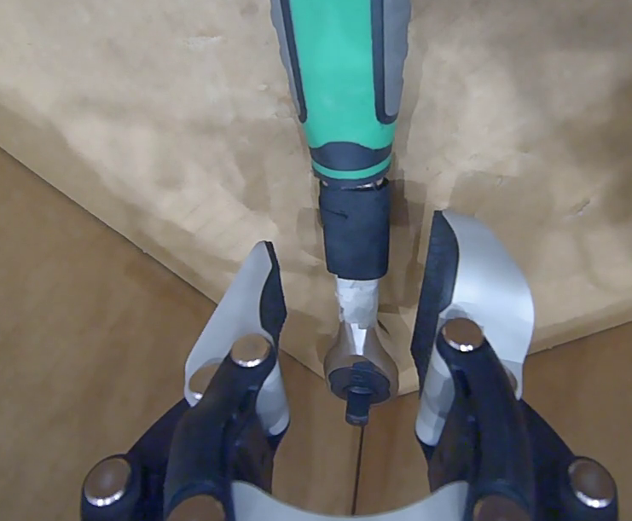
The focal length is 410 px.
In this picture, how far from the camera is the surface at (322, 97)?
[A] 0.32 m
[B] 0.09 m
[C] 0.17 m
[B]
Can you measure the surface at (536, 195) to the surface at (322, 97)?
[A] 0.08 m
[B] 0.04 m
[A]
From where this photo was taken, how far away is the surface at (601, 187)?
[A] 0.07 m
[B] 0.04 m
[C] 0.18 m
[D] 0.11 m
[D]
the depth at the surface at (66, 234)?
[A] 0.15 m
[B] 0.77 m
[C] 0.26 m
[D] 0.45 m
[A]
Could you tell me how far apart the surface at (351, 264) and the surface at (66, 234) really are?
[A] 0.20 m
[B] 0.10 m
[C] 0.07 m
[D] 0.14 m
[B]
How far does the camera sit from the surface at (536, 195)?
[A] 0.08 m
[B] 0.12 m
[B]
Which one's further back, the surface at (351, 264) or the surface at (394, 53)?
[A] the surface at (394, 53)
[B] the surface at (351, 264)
[B]
